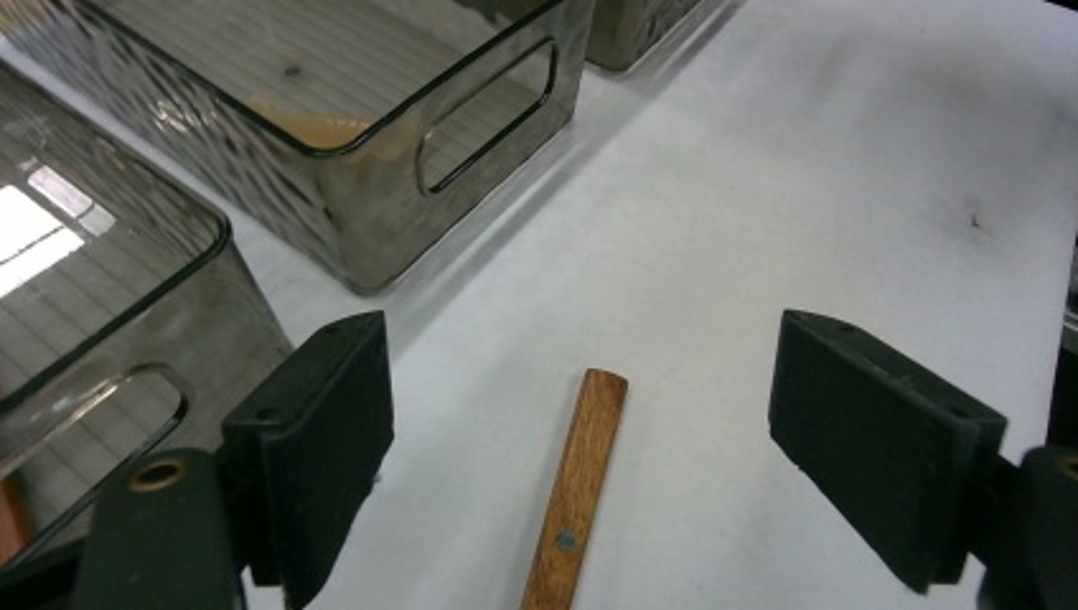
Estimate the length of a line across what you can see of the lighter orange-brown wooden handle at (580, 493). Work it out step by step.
Physical size ≈ 1.5 cm
Opposite edges: (552, 486), (599, 499)
Size in the image = sqrt((599 - 552)^2 + (499 - 486)^2) = 49 px
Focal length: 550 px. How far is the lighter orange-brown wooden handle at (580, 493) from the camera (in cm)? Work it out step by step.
Distance from the camera = focal length * physical size / size in the image = 550 * 1.5 / 49 = 16.8 cm
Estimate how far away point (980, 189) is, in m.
0.287
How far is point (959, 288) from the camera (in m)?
0.250
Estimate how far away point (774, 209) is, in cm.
26.5
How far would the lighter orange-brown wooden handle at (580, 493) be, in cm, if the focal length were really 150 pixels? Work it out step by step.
Distance from the camera = focal length * physical size / size in the image = 150 * 1.5 / 49 = 4.6 cm
